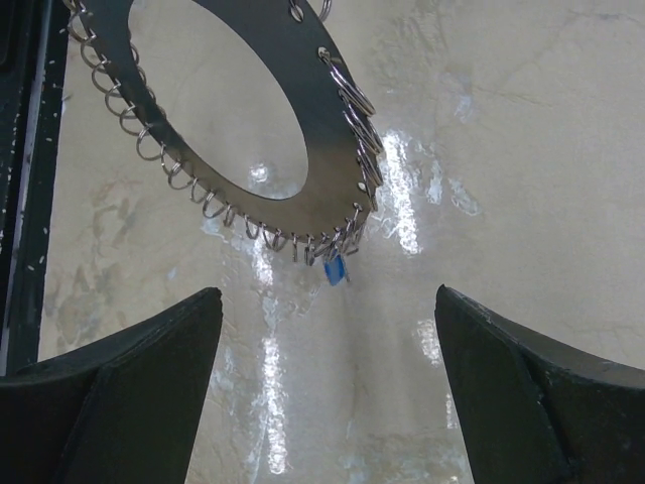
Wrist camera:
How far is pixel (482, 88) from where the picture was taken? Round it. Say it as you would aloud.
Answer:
Thirty centimetres.
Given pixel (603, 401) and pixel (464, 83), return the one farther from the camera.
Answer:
Pixel (464, 83).
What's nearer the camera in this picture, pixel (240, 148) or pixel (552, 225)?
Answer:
Pixel (552, 225).
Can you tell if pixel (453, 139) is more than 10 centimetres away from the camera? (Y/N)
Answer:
Y.
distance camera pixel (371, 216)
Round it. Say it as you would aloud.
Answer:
Twenty-nine centimetres.
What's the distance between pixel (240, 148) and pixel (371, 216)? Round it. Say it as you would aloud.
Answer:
Twelve centimetres.
